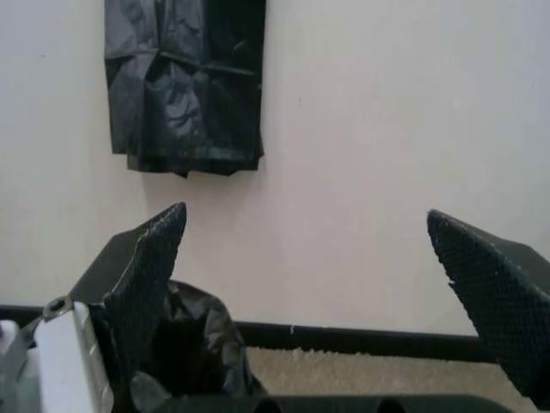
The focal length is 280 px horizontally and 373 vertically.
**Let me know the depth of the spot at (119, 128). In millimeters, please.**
480 mm

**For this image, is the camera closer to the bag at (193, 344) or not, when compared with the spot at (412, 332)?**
yes

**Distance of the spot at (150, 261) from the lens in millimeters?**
92 mm

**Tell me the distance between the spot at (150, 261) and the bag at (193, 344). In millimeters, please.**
293 mm

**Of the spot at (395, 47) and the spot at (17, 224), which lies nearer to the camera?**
the spot at (395, 47)

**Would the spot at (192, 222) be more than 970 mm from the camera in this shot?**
no

